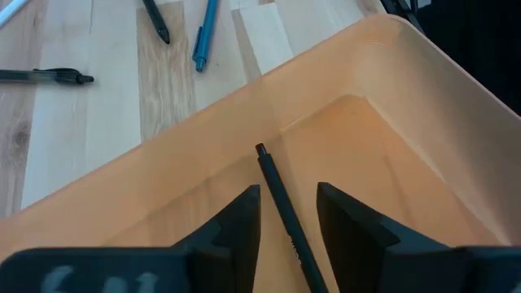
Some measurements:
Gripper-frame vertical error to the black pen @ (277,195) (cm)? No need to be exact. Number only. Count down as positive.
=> 4
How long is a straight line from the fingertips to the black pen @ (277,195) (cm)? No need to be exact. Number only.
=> 7
